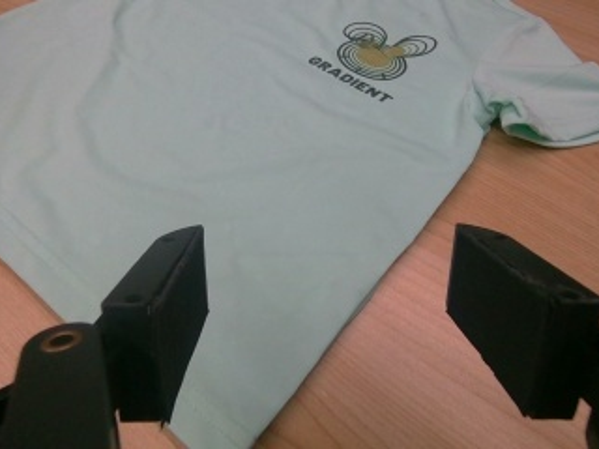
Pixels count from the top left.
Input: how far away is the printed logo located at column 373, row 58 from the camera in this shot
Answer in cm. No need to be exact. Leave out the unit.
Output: 30
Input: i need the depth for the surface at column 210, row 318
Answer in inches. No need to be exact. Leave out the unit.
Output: 7
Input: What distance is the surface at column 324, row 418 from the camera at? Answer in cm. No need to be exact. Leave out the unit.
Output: 17
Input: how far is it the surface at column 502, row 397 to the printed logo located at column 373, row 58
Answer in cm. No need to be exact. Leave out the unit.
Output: 23
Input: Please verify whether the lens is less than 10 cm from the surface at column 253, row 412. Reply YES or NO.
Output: NO
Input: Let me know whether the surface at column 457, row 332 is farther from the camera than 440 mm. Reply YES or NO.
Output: NO
